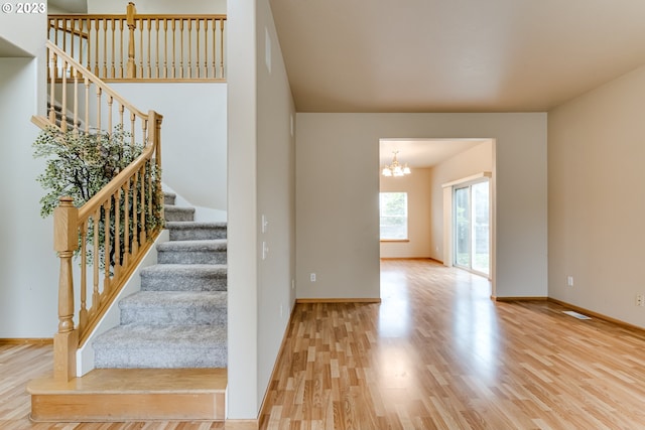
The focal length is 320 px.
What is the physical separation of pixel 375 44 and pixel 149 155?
7.20 ft

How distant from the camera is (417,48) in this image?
113 inches

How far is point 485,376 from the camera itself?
236cm

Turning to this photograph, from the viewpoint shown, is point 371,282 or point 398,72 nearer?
point 398,72

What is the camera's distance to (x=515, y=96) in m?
3.97

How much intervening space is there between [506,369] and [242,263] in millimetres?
2172

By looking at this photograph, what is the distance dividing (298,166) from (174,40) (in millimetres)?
2482

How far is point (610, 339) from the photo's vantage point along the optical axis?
10.1ft

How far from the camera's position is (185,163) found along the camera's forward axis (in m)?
4.52

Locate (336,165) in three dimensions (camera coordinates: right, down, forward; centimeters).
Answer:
(19, -70, 459)

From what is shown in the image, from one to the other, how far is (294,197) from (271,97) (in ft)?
6.85

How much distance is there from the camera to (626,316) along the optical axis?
342 centimetres

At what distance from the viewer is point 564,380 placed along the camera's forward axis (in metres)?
2.29

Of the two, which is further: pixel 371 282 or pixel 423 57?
pixel 371 282

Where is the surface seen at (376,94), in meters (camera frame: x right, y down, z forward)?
(0.65, -1.45, 3.88)

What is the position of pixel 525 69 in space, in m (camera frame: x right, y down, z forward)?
(2.06, -1.47, 3.28)

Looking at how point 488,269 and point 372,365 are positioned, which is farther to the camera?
point 488,269

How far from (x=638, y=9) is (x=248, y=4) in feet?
9.08

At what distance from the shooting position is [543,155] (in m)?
4.60

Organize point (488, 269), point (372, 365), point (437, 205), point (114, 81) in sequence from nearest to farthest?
point (372, 365)
point (114, 81)
point (488, 269)
point (437, 205)

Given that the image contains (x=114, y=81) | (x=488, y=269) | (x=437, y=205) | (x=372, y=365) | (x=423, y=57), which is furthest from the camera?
(x=437, y=205)

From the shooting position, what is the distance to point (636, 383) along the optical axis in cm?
224

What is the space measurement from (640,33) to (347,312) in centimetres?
382
